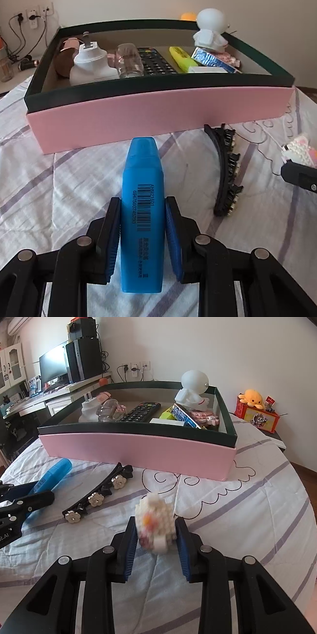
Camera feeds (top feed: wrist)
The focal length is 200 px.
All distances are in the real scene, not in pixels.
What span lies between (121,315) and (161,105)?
151 mm

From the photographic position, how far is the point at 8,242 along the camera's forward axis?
9.8cm

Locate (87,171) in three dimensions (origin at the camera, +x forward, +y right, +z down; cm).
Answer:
(14.6, -5.5, 1.0)

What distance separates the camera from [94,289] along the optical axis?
9.2cm

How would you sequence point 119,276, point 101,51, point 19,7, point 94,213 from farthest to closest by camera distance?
point 19,7 → point 101,51 → point 94,213 → point 119,276

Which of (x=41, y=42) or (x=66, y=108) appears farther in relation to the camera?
(x=41, y=42)

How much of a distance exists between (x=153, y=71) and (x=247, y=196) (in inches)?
6.58

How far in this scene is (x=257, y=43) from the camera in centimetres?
134.7

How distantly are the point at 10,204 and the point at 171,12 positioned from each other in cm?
134.7

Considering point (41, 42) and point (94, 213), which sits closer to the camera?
point (94, 213)

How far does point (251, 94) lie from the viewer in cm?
17.6

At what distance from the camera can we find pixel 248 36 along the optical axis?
127.8cm

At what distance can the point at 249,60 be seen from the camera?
245mm

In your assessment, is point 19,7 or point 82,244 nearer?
point 82,244

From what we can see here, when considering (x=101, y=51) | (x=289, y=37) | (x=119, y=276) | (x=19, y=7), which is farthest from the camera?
(x=289, y=37)

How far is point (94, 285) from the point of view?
94 millimetres

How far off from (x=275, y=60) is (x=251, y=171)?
1.995 meters

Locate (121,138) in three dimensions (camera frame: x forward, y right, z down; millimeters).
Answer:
(169, -32, -17)

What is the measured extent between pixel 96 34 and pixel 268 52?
179.9 centimetres

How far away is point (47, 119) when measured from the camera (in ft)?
0.427

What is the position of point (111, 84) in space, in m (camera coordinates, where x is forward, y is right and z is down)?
(0.131, -0.033, -0.053)

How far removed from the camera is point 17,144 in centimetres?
15.5

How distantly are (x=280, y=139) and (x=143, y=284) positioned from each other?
0.642 feet
